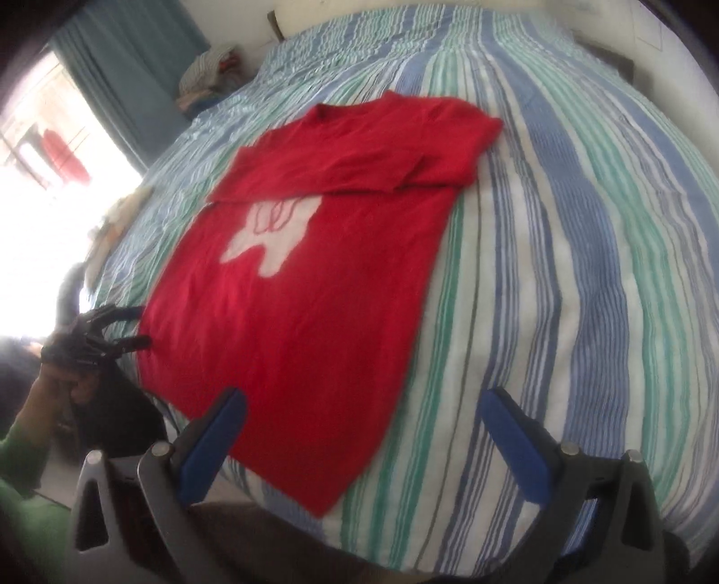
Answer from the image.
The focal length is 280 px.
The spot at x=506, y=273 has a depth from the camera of 0.166 m.
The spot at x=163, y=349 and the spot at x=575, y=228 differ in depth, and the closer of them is the spot at x=575, y=228.
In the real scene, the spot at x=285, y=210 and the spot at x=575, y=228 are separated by 0.275 m, point to point.
